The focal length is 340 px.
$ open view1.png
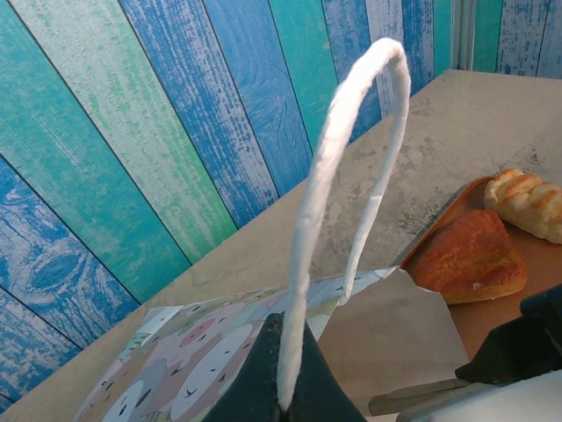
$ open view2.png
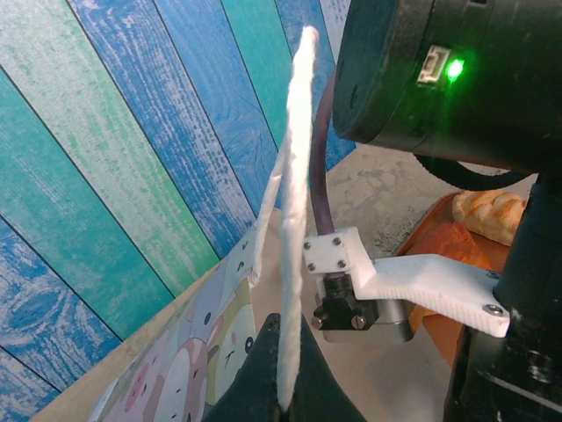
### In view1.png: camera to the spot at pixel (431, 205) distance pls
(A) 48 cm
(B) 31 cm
(A)

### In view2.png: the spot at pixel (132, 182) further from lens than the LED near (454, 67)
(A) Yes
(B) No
(A)

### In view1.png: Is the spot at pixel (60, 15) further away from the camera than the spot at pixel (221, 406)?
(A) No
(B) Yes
(B)

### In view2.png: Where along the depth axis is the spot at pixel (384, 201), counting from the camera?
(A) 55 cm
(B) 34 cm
(A)

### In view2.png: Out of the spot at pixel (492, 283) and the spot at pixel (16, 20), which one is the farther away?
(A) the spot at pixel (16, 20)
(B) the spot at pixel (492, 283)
(A)

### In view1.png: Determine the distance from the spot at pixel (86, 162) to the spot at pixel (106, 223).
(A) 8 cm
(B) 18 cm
(A)

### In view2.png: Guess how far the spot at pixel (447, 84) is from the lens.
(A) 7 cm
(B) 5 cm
(A)

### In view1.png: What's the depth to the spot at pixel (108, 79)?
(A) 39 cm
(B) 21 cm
(A)

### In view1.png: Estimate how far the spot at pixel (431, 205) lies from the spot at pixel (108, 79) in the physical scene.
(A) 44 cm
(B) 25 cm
(A)

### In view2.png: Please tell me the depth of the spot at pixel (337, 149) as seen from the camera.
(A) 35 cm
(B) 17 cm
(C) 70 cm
(C)

